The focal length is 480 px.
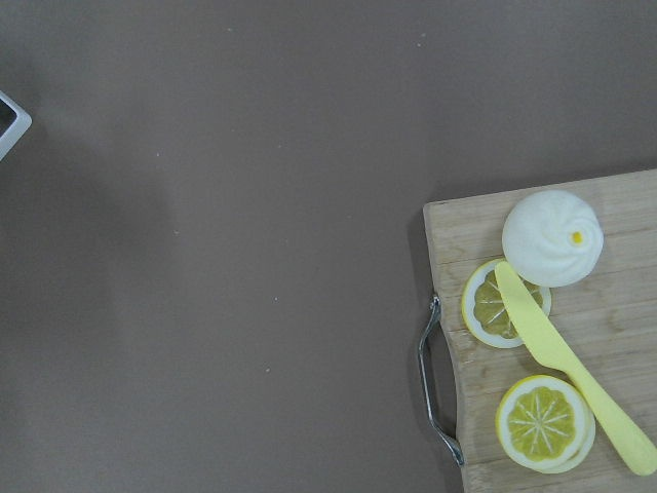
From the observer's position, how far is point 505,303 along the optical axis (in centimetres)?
30.4

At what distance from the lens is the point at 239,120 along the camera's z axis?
31.5cm

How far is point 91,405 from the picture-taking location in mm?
315

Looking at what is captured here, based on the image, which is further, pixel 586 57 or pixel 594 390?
pixel 586 57

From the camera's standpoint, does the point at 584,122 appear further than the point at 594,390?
Yes

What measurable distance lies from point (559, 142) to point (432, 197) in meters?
0.096

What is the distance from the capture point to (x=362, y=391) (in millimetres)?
324

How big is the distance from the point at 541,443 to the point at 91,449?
291 millimetres

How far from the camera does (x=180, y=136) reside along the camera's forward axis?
31.3 cm

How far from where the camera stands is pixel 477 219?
308 millimetres

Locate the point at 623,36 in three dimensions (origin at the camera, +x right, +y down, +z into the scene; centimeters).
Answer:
(20.3, -14.7, 32.7)

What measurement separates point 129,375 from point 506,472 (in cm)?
25.6

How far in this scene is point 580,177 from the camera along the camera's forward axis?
327 mm

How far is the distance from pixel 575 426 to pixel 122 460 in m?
0.294

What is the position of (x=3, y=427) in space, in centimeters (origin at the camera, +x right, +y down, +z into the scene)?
(-21.4, 11.8, 31.2)

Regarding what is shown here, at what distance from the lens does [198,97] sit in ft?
1.027

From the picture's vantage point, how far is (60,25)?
30.7 cm

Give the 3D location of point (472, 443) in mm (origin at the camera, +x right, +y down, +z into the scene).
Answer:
(94, 127, 312)

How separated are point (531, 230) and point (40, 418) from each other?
333mm

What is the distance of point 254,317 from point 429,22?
23.0 centimetres
